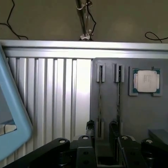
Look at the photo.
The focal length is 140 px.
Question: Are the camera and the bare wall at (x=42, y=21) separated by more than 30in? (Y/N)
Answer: Y

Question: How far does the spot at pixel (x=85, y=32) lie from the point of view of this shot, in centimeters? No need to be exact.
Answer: 69cm

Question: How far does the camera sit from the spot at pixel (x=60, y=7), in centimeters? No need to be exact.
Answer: 115cm

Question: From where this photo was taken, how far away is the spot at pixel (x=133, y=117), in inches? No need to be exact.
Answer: 11in

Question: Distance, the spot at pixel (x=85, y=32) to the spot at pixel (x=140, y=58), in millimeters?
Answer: 475mm

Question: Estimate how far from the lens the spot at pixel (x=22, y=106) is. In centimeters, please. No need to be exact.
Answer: 26cm

